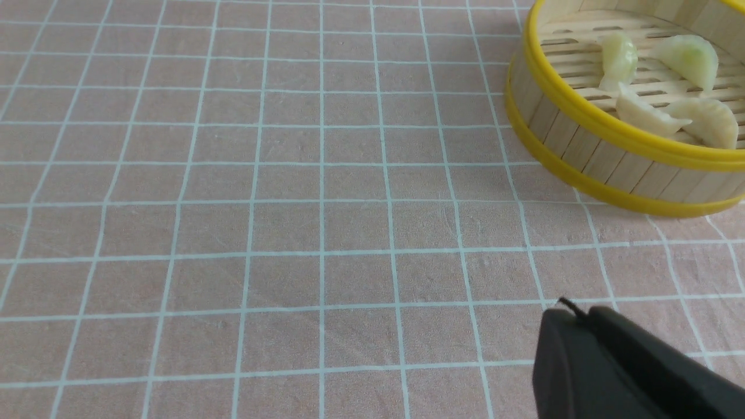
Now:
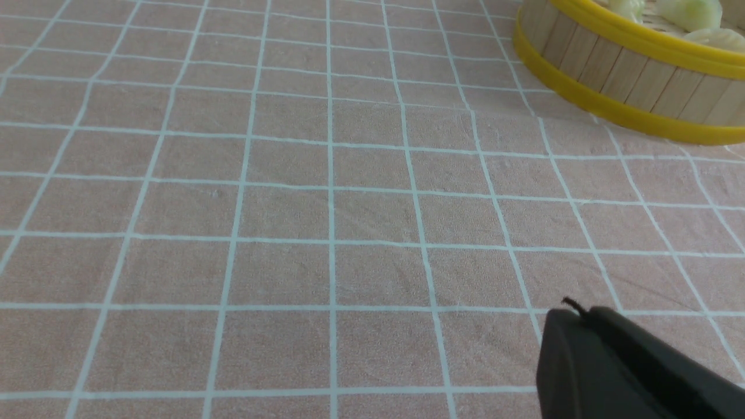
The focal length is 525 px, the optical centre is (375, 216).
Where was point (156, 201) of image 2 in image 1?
[171, 338]
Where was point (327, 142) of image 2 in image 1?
[319, 251]
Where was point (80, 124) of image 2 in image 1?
[100, 255]
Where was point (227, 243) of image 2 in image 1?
[232, 380]
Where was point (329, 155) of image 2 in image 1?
[320, 267]
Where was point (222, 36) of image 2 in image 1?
[221, 128]
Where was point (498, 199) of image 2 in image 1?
[474, 306]
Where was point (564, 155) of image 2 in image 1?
[541, 246]
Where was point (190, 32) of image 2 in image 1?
[190, 125]
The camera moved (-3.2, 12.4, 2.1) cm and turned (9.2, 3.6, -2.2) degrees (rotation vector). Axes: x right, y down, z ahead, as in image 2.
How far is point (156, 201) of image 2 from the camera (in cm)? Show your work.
Same point in image 1: (171, 338)
Lens distortion: small
Corrected for the turn = (171, 338) rotated by (-9.2, -3.6, 2.2) degrees = (113, 427)
Parallax in y = 427 - 201 = 226 px
Pixels from centre = 427 - 216 = 211 px
Depth = (focal length · move down - pixels from centre · move ahead) / parallax = (525 · 12.4 - 211 · 2.1) / 226 = (6510 - 443.1) / 226 = 6066.9 / 226 = 26.8 cm
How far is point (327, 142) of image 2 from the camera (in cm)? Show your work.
Same point in image 1: (319, 251)
Lens distortion: small
Corrected for the turn = (319, 251) rotated by (-9.2, -3.6, 2.2) degrees = (281, 335)
Parallax in y = 335 - 142 = 193 px
Pixels from centre = 335 - 216 = 119 px
Depth = (focal length · move down - pixels from centre · move ahead) / parallax = (525 · 12.4 - 119 · 2.1) / 193 = (6510 - 249.9) / 193 = 6260.1 / 193 = 32.4 cm
